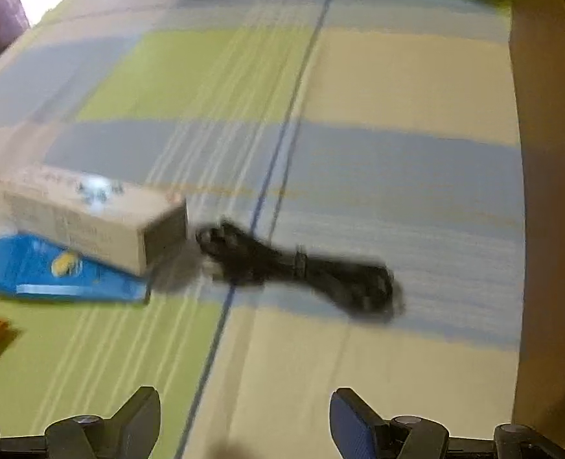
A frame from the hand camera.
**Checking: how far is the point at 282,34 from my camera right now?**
16 in

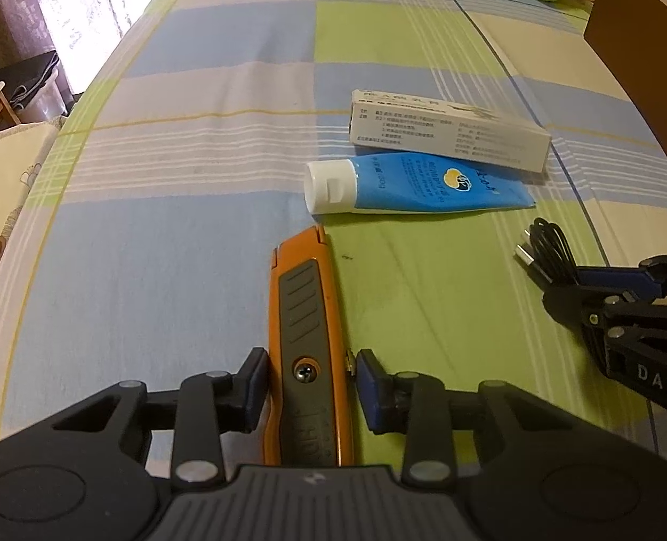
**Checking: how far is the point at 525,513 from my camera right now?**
2 in

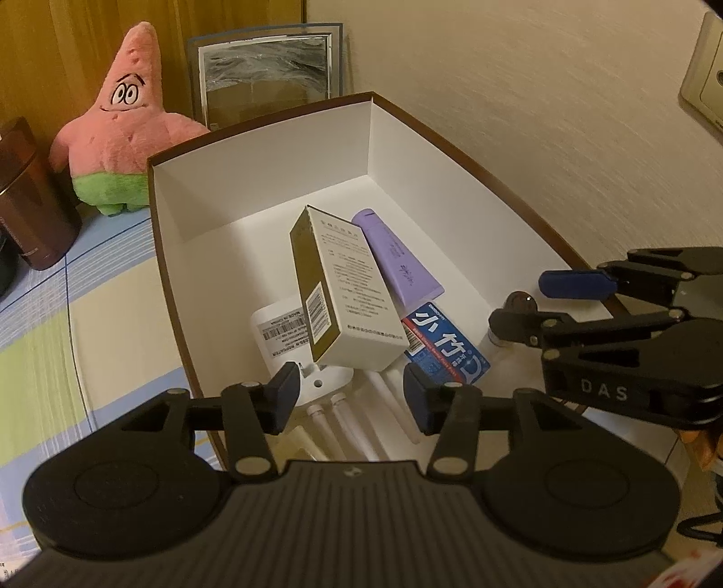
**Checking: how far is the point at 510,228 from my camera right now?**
10 in

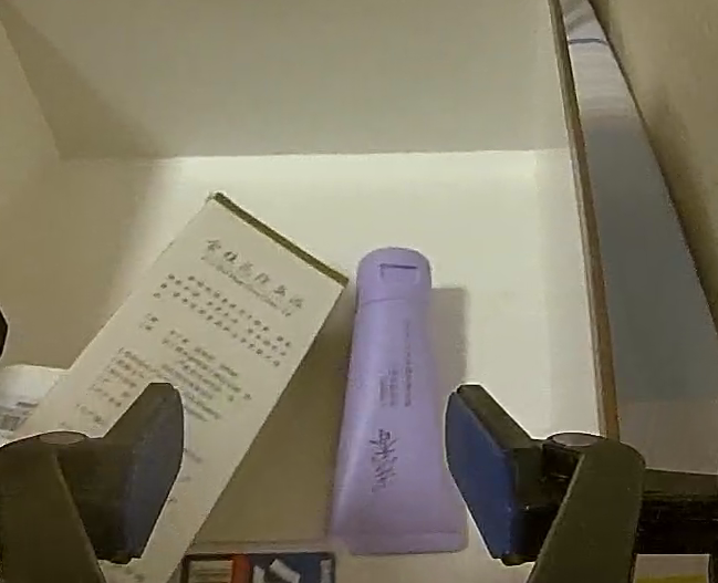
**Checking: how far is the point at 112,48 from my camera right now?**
14 in

